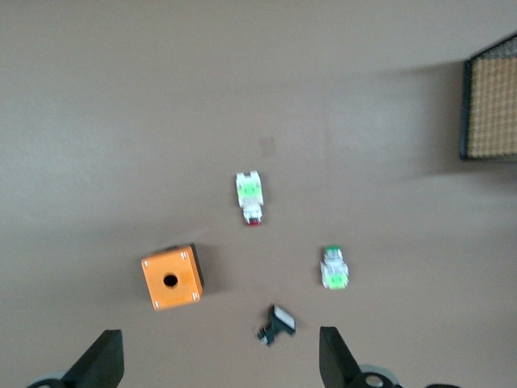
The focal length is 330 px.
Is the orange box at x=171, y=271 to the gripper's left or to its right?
left
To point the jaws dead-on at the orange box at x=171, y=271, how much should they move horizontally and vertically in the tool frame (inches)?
left 3.8 inches and down 2.2 inches
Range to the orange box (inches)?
19.3 inches
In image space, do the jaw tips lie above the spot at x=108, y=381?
yes
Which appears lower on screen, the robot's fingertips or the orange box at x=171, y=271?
the robot's fingertips
